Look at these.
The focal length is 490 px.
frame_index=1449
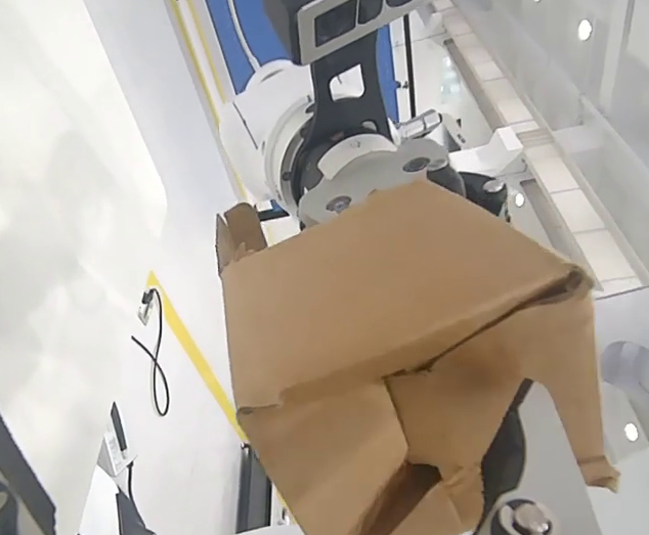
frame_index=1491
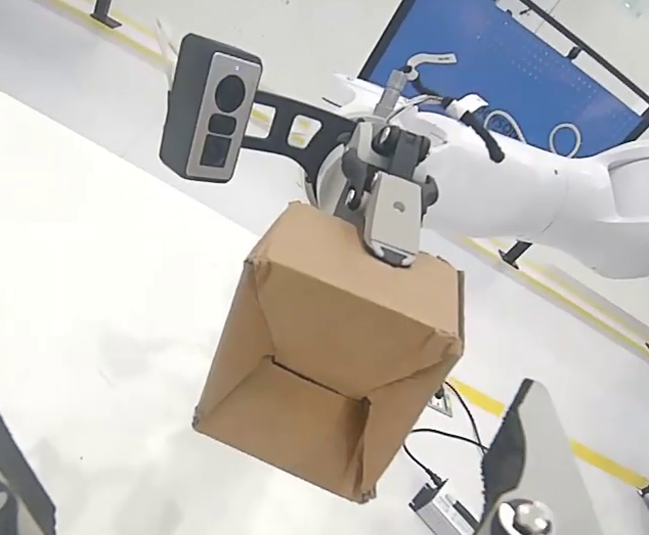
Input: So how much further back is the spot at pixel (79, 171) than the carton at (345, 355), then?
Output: 0.38 m
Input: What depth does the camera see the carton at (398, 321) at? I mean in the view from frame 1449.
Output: 0.11 m
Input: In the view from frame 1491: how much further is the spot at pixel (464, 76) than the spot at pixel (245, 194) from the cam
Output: 0.73 m
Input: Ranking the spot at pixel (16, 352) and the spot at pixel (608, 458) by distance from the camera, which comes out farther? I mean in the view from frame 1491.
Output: the spot at pixel (608, 458)
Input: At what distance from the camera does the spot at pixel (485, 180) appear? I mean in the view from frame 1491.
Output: 0.37 m
